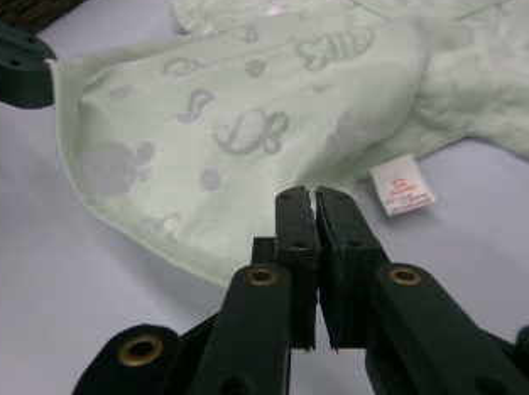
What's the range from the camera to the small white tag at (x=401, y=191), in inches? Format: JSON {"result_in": 6.1}
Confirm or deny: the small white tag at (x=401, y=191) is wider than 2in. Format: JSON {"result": false}
